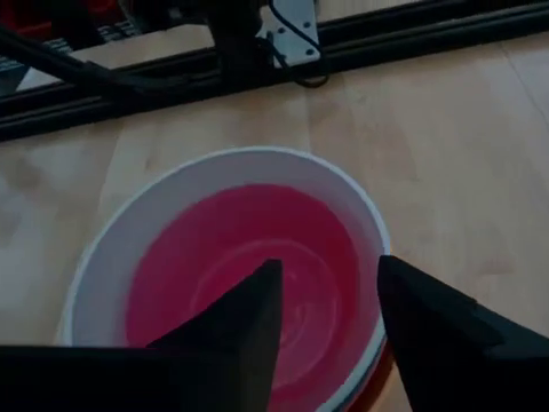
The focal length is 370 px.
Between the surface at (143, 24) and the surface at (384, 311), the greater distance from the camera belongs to the surface at (143, 24).
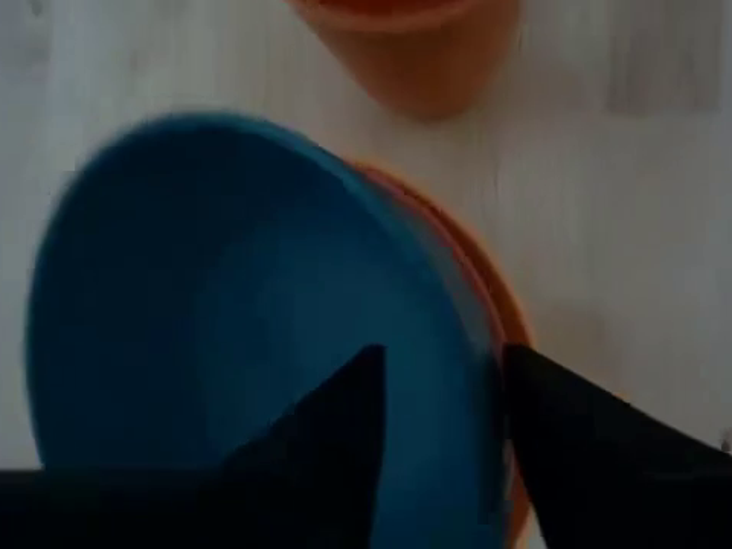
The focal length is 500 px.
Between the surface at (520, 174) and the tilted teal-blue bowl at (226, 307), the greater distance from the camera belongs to the surface at (520, 174).
